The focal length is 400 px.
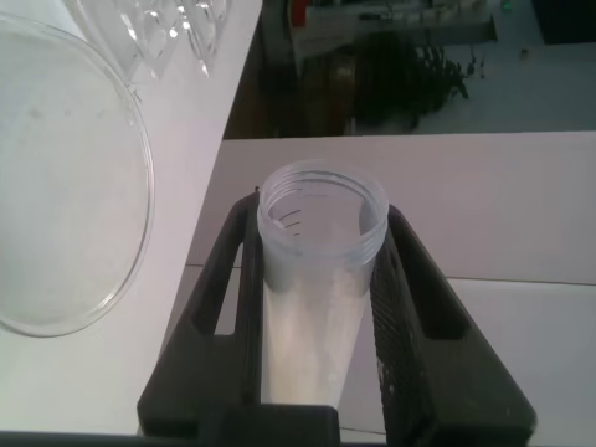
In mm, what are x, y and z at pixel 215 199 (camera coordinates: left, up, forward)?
(255, 74, 1233)

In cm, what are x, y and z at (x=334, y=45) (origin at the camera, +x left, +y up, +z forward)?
(-28.0, 138.1, 314.9)

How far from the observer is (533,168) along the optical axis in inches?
41.93

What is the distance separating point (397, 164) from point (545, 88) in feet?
9.41

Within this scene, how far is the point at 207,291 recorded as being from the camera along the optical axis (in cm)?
9.0

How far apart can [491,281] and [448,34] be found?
2881 mm

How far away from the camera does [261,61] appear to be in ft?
10.32

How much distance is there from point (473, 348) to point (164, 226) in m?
0.30

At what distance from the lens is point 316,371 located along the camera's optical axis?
13.7cm

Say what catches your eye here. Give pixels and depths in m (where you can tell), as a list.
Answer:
- beaker [22,186]
- tube [318,292]: 0.111 m

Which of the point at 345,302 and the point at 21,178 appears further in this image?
the point at 21,178

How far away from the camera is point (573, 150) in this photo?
105.9 centimetres

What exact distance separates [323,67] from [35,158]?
3.25 metres

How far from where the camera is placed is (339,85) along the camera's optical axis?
3.28m

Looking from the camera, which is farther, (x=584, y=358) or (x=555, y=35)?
(x=555, y=35)

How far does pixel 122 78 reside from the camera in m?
0.27

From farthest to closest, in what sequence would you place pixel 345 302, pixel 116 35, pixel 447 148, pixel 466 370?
1. pixel 447 148
2. pixel 116 35
3. pixel 345 302
4. pixel 466 370

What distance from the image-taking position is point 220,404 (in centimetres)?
6.5
